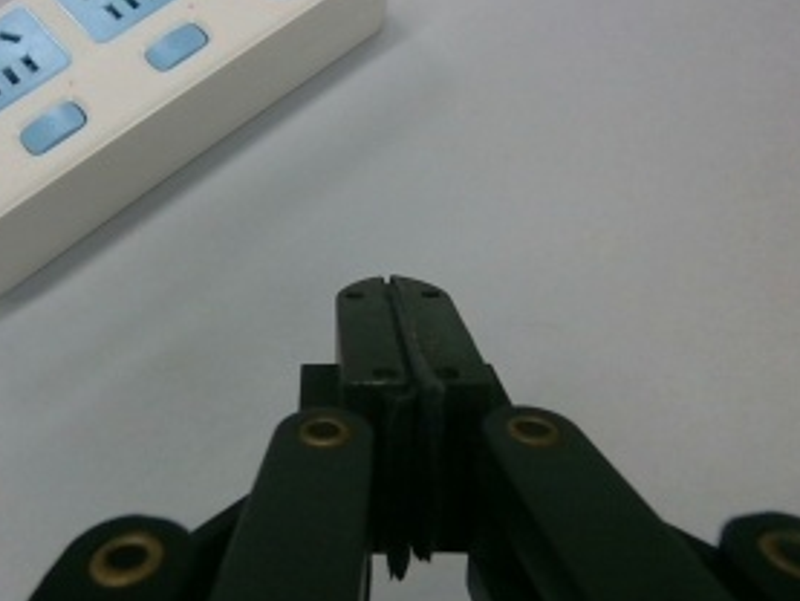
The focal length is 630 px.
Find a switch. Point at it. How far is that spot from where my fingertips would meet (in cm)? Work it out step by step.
Where the fingertips would meet: at (391, 328), depth ≈ 11.4 cm
Switch: at (50, 125), depth ≈ 17.4 cm
Forward = object depth - fingertip depth = 17.4 - 11.4 = 6.0 cm
Right of the fingertips ≈ -9.0 cm
Down from the fingertips ≈ -5.2 cm
Distance = √(forward² + right² + down²) = √(6.0² + (-9.0)² + (-5.2)²) = 12.0 cm
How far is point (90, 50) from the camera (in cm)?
18.4
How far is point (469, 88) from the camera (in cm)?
20.6
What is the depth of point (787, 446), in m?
0.15
